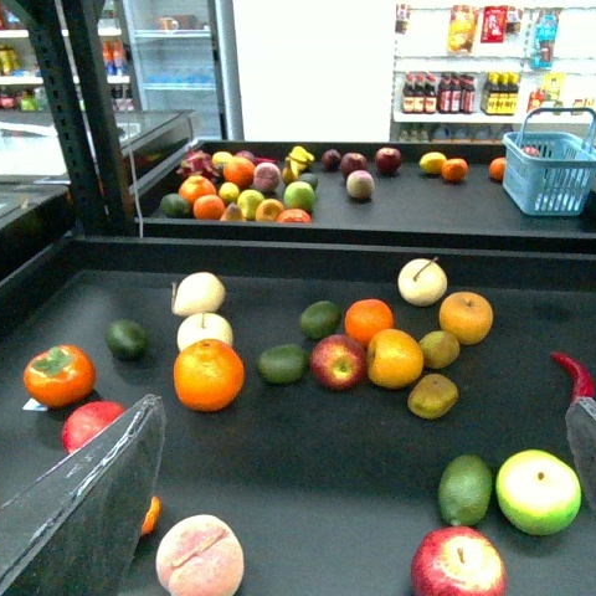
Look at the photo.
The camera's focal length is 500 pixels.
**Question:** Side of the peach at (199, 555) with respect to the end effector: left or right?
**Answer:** left

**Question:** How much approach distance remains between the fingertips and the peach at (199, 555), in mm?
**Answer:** roughly 189 millimeters

